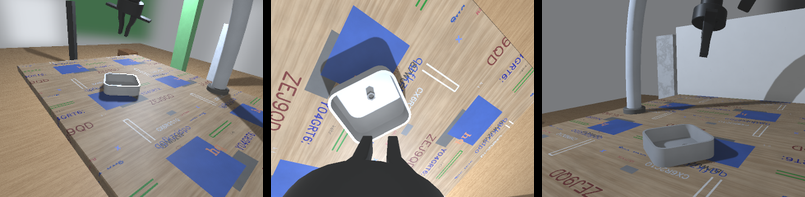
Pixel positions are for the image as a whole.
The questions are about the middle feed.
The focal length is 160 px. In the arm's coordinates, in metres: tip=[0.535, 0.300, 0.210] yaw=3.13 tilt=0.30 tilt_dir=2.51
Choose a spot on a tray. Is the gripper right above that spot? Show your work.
Tray: pixel (366, 110)
Where the gripper would land: (363, 81)
Offset right in the picture ≈ 0.003 m
Offset up in the picture ≈ -0.077 m
Picture right, in the arm's axes = (cos(yaw), sin(yaw)) = (cos(3.13), sin(3.13)) = (-1.000, 0.012)
Picture up, in the arm's axes = (-sin(yaw), cos(yaw)) = (-0.012, -1.000)
Move = offset right × picture right + offset up × picture up = 0.003 × (-1.000, 0.012) + (-0.077) × (-0.012, -1.000) = (-0.002, 0.077) m
Goal = tip + move = (0.535, 0.300) + (-0.002, 0.077) = (0.533, 0.377) m
Distance to move = √((-0.002)² + 0.077²) = 0.077 m
Lined up (within 0.02 m)? 0.077 ≥ 0.02, so no
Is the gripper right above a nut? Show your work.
Nut: pixel (372, 97)
Where the gripper would land: (363, 81)
Offset right in the picture ≈ 0.017 m
Offset up in the picture ≈ -0.046 m
Picture right, in the arm's axes = (cos(yaw), sin(yaw)) = (cos(3.13), sin(3.13)) = (-1.000, 0.012)
Picture up, in the arm's axes = (-sin(yaw), cos(yaw)) = (-0.012, -1.000)
Move = offset right × picture right + offset up × picture up = 0.017 × (-1.000, 0.012) + (-0.046) × (-0.012, -1.000) = (-0.016, 0.046) m
Goal = tip + move = (0.535, 0.300) + (-0.016, 0.046) = (0.519, 0.346) m
Distance to move = √((-0.016)² + 0.046²) = 0.049 m
Lined up (within 0.02 m)? 0.049 ≥ 0.02, so no
